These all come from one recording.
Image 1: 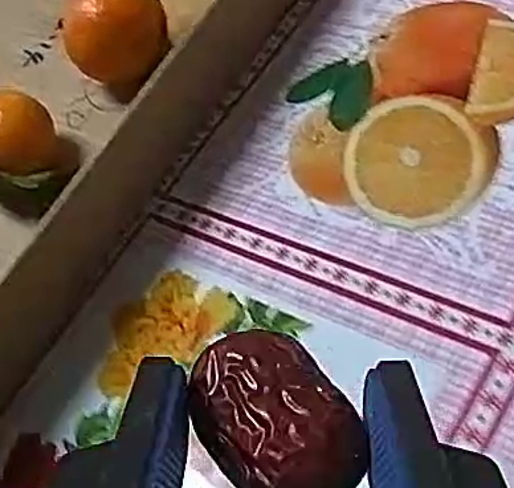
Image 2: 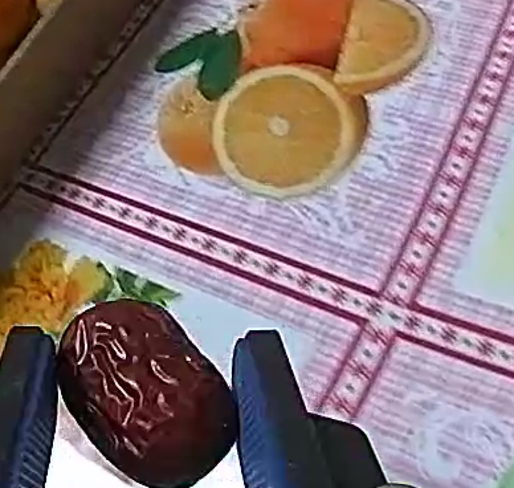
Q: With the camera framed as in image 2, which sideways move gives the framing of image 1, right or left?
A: Left.
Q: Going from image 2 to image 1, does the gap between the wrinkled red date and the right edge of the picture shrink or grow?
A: Shrink.
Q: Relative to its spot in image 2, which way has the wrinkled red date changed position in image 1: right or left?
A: Right.
